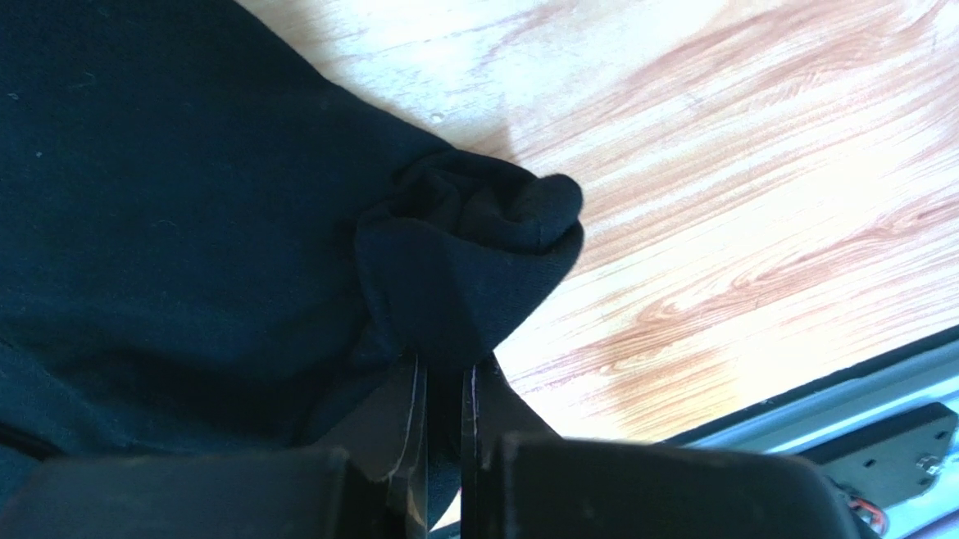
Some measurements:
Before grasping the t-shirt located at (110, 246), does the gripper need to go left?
yes
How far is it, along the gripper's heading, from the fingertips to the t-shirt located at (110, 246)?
1.3 centimetres
